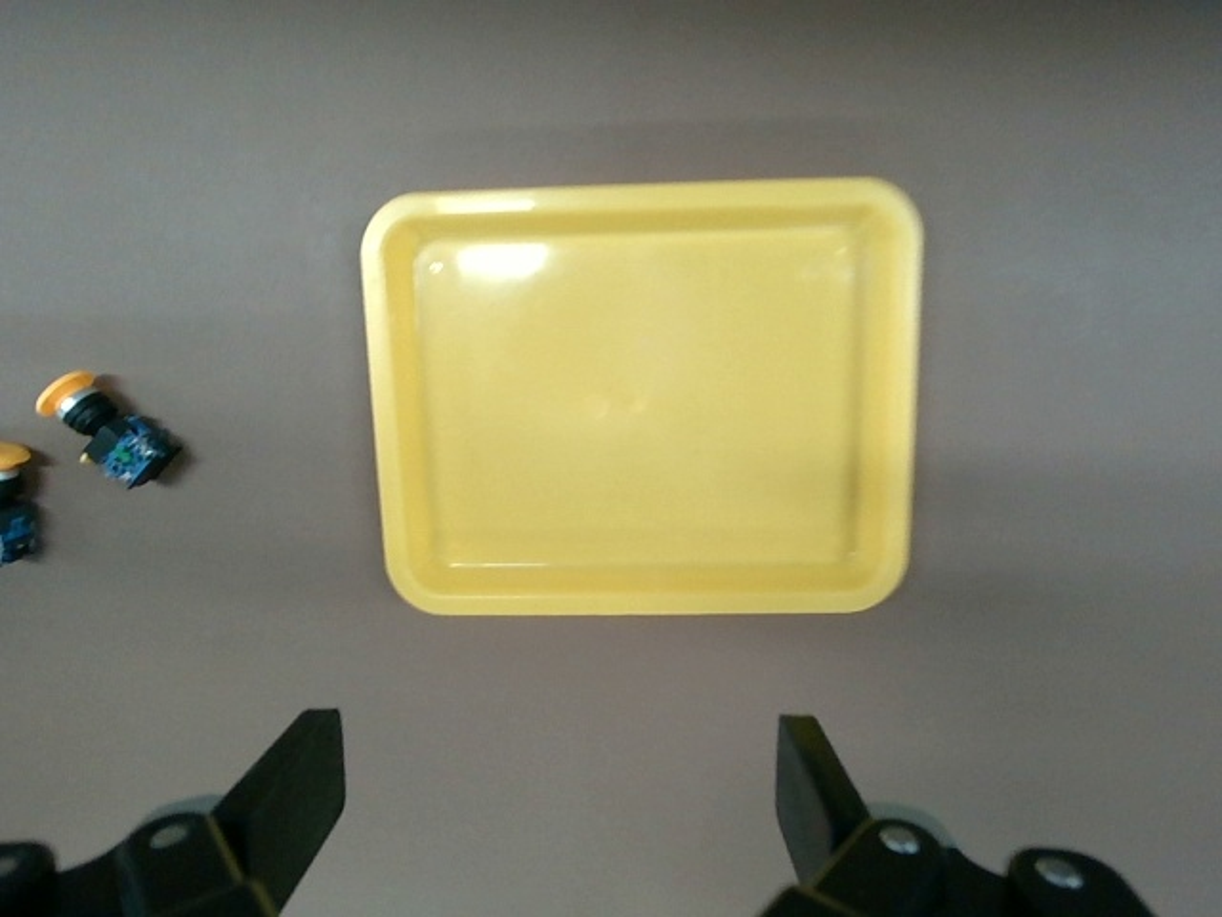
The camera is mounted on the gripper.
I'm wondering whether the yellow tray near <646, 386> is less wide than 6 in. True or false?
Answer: false
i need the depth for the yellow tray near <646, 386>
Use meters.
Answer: roughly 0.479 m
